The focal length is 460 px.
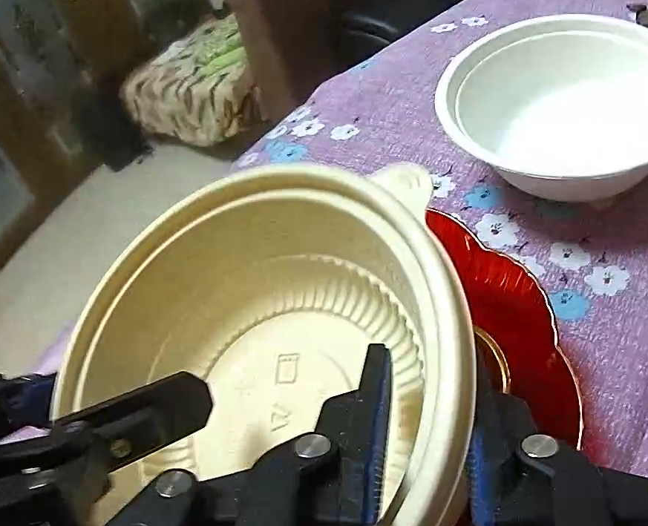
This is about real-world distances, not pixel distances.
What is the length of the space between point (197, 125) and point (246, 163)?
1737mm

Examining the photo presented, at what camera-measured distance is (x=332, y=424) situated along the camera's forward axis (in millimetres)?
91

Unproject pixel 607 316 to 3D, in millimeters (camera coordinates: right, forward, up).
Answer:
(124, 173, -26)

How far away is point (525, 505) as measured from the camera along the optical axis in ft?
0.214

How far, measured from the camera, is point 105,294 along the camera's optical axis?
0.539 ft

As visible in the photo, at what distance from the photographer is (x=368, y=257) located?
0.486ft

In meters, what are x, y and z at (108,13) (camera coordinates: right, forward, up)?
(-1.524, 2.463, 1.578)

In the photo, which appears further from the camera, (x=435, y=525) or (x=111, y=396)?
(x=111, y=396)

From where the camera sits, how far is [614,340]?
0.165 meters

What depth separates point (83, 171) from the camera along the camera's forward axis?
2.762 m

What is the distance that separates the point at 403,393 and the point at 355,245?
5.0 centimetres

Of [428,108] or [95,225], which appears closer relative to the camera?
[428,108]

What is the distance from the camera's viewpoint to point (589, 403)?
6.05 inches

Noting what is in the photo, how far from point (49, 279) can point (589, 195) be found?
2477mm

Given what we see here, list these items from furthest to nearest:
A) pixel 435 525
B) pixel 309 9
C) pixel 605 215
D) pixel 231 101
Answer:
pixel 231 101 → pixel 309 9 → pixel 605 215 → pixel 435 525

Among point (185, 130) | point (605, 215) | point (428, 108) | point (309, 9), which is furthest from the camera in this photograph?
point (185, 130)

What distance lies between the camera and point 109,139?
8.156 feet

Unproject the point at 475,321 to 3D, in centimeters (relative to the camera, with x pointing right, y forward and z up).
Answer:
(5.5, 16.0, -2.2)

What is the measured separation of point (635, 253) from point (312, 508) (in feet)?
0.645

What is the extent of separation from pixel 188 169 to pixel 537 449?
2245mm

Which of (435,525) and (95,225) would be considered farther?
(95,225)

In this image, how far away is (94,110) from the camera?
253.5 cm

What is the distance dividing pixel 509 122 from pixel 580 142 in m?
0.047
